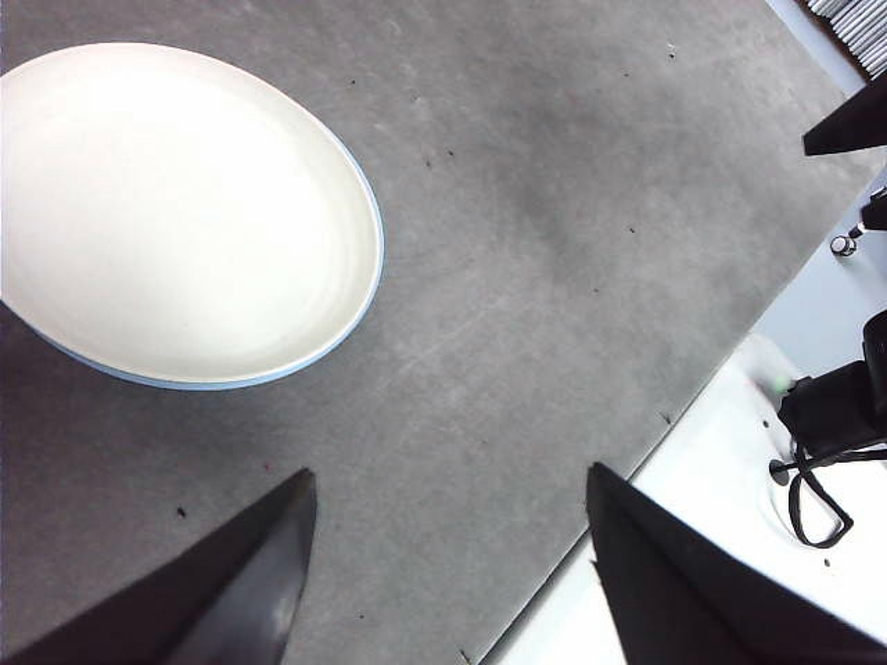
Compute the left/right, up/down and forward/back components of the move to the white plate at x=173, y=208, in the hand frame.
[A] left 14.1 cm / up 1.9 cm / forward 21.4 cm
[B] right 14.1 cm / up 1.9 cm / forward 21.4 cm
A
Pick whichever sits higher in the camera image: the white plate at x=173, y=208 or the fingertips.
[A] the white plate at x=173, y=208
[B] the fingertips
A
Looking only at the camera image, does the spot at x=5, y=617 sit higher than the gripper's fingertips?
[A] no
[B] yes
A
